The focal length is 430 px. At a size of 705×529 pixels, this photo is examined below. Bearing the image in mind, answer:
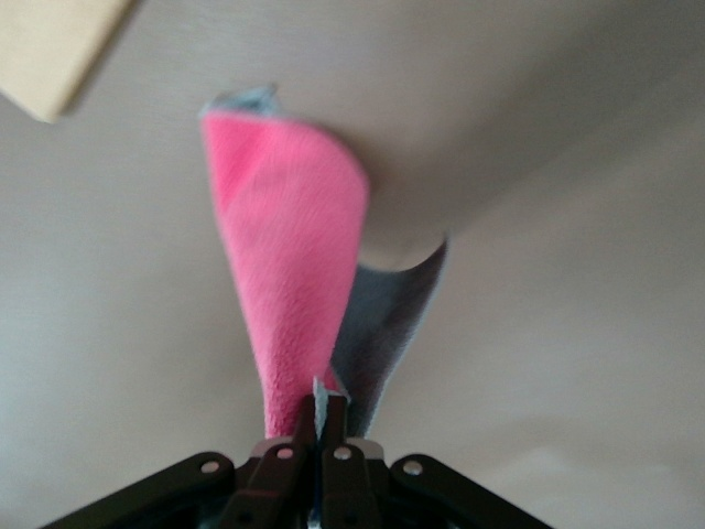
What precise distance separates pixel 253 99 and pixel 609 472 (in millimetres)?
521

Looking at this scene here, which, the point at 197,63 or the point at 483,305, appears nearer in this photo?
the point at 197,63

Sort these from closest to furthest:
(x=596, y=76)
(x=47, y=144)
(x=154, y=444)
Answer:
(x=596, y=76), (x=47, y=144), (x=154, y=444)

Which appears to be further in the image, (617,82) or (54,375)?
(54,375)

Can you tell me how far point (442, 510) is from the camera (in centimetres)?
9.5

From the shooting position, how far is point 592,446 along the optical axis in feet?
1.47

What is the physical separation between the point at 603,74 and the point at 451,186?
113 millimetres

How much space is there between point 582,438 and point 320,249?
38.7 cm

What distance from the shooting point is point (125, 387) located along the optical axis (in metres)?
0.45

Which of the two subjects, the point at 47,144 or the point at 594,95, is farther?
the point at 47,144

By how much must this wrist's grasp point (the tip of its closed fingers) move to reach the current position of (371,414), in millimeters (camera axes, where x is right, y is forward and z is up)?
(18, 23, -5)

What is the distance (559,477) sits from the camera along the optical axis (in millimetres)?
480

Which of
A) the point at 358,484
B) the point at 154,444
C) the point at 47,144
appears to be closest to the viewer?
the point at 358,484

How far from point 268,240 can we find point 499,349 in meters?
0.25

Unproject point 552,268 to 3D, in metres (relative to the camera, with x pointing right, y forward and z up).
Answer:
(0.156, 0.335, -0.002)

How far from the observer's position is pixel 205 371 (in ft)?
1.39

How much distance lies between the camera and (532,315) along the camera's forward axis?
14.21 inches

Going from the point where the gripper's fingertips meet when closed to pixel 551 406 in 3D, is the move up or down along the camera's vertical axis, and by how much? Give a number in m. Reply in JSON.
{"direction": "down", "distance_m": 0.079}

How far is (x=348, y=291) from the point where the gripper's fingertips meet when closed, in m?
0.07

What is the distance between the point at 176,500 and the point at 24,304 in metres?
0.40

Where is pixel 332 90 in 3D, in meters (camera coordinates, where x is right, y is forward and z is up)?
(-0.015, 0.276, 0.114)

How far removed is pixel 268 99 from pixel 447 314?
0.22 m

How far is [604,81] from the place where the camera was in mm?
262

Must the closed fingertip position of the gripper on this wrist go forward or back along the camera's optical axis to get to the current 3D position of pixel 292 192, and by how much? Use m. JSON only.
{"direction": "forward", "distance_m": 0.089}

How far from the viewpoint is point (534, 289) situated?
0.35 m

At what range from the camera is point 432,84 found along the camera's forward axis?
27.0 cm

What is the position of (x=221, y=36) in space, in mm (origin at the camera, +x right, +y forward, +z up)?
(-83, 263, 143)
